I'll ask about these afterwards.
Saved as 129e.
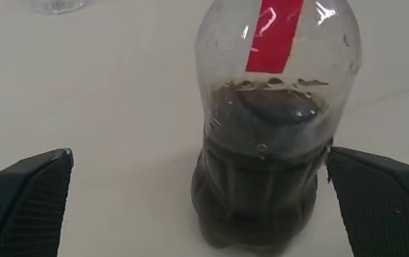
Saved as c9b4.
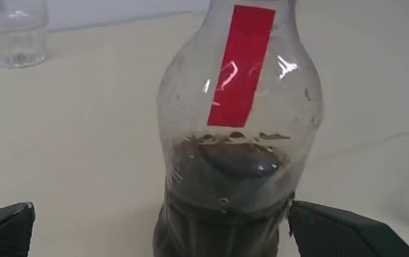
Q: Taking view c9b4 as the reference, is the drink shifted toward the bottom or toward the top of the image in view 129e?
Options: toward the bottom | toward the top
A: toward the top
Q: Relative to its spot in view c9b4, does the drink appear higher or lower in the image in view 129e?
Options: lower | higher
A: higher
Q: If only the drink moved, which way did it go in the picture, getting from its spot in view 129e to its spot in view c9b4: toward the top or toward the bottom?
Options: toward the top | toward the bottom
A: toward the bottom
